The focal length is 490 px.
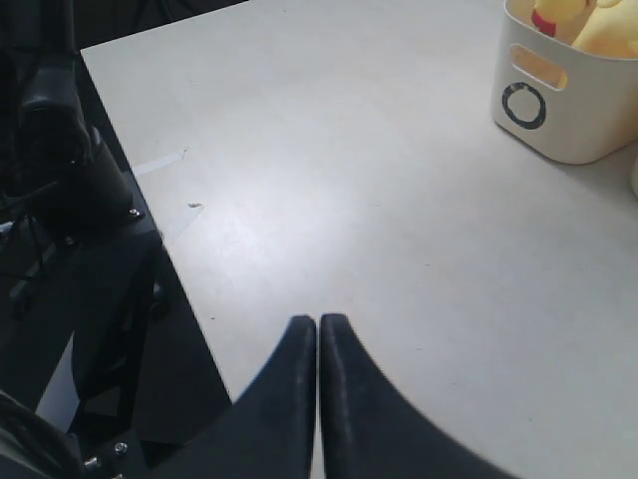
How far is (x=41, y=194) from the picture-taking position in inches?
18.10

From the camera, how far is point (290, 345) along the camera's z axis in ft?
0.323

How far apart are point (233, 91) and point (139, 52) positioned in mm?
225

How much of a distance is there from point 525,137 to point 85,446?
54.6 centimetres

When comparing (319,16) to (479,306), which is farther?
(319,16)

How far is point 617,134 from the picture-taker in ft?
1.782

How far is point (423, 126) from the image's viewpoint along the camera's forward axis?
0.647 meters

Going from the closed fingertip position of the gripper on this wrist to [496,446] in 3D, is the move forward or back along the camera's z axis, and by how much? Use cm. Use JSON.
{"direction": "forward", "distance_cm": 25.7}

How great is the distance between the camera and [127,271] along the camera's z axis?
511mm

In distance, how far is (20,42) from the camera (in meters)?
0.391

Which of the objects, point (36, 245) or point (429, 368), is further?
point (36, 245)

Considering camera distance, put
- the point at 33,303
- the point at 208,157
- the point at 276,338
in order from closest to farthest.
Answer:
1. the point at 276,338
2. the point at 33,303
3. the point at 208,157

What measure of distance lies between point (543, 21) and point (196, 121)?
0.456m

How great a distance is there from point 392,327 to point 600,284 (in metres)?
0.201

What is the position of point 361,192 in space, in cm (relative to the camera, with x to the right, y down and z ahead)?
(5.1, -3.2, 57.3)

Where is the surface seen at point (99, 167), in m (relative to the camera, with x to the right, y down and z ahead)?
(-0.214, -0.051, 0.486)

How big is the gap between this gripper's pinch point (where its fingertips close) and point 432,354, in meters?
0.337

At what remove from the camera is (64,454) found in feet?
1.161

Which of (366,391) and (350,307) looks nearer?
(366,391)

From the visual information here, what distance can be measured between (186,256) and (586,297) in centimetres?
39.5

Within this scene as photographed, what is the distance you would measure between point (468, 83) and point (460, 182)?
0.207 meters

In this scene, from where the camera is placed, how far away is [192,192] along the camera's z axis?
0.595m

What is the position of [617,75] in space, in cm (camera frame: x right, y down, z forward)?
(28.3, -13.6, 46.8)

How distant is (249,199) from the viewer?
578mm

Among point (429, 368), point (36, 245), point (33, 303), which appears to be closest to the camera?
point (429, 368)

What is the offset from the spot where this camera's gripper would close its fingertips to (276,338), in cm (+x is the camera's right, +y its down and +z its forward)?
(-3.7, 7.8, 33.2)

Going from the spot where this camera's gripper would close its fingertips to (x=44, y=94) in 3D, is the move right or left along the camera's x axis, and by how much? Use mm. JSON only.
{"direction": "left", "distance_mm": 220}
